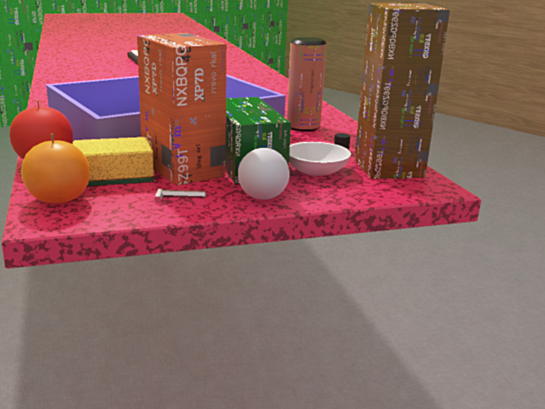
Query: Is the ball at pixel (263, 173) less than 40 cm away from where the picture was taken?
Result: No
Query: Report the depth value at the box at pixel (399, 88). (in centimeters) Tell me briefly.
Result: 73 cm.
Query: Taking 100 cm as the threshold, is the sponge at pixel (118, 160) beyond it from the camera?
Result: No
